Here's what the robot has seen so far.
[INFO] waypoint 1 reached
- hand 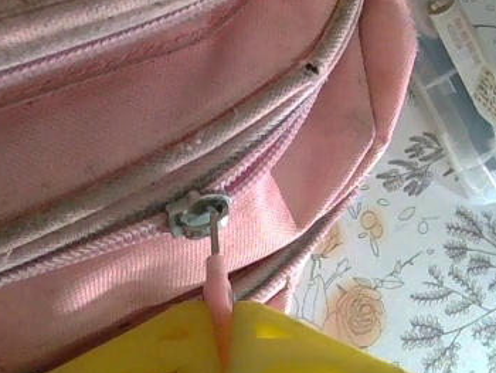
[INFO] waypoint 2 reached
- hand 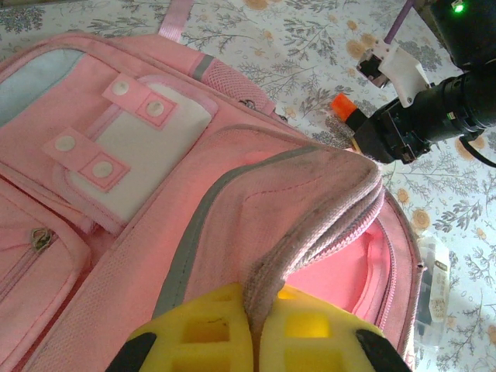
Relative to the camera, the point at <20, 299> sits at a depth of 191 millimetres.
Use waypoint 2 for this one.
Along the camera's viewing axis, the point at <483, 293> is 395 millimetres out.
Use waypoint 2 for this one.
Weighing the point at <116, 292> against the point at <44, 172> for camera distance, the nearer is the point at <116, 292>.
